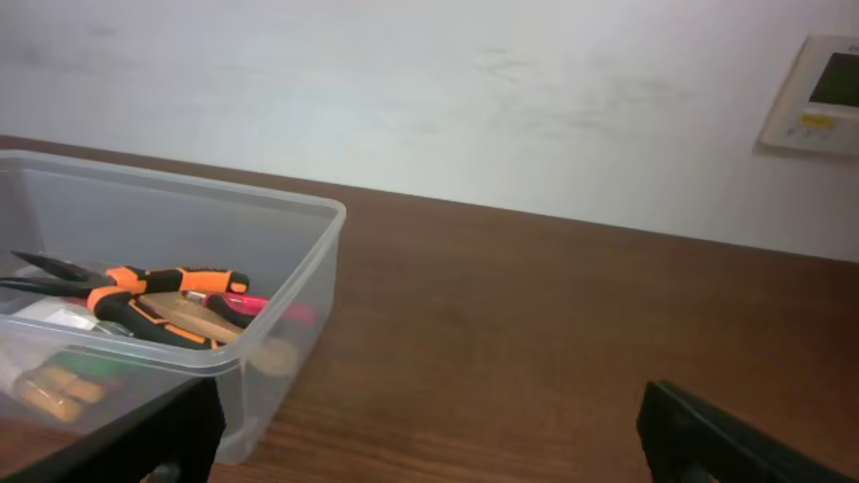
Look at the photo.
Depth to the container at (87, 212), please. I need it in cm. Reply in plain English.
About 39 cm from the camera.

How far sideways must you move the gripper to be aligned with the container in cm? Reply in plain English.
Just about 31 cm to the left.

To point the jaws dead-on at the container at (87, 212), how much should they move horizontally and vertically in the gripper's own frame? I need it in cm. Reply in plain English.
The gripper should go 31 cm to the left and 7 cm down.

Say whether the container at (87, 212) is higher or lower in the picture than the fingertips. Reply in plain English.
The container at (87, 212) is higher in the picture.

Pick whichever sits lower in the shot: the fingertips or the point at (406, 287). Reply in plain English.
In the shot, the fingertips appear lower than the point at (406, 287).

